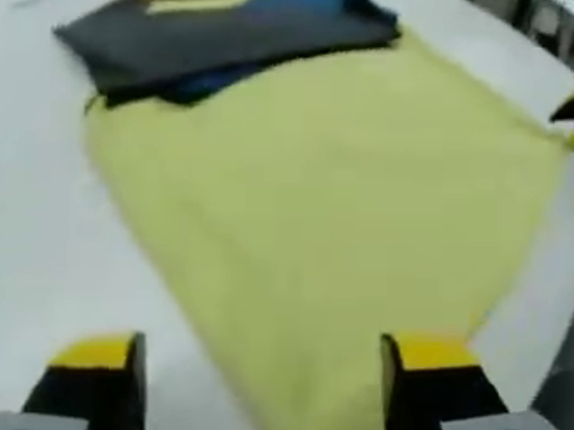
Give the depth of the surface at (294,322) relative to the camera.
A. 92 mm
B. 153 mm
B
What's the length of the vector from the surface at (43,301) to the surface at (37,76)?
A. 44 mm
B. 91 mm
C. 390 mm
D. 188 mm
D
i need the depth for the surface at (327,123)
A. 460 mm
B. 886 mm
C. 124 mm
D. 238 mm
D
Is the surface at (171,216) at a shallower depth than the surface at (401,388)?
A. Yes
B. No
B
